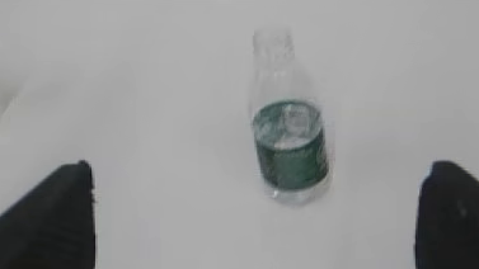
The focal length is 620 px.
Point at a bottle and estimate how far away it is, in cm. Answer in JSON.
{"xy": [283, 104], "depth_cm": 47.8}
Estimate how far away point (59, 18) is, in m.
0.80
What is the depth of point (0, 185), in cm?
59.7
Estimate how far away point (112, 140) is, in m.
0.63
